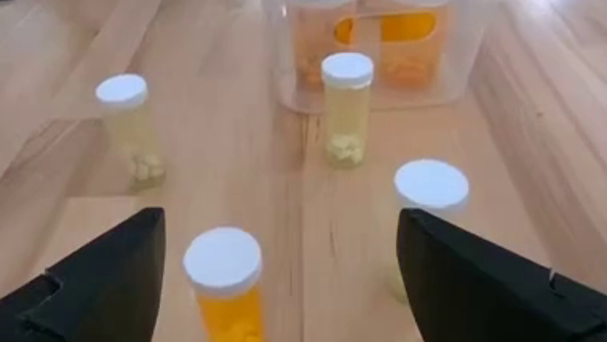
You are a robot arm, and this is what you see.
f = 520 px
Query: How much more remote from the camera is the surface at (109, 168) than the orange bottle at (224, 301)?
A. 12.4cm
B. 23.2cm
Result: A
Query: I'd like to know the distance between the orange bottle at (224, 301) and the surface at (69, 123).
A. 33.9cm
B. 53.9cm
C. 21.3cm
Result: C
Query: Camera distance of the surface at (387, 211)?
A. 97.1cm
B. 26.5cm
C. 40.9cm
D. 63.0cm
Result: B
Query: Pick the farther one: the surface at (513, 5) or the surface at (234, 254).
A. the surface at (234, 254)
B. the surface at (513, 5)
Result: B
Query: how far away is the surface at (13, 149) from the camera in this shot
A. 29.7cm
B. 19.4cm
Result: A
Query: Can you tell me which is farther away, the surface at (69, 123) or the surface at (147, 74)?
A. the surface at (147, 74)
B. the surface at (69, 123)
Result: A
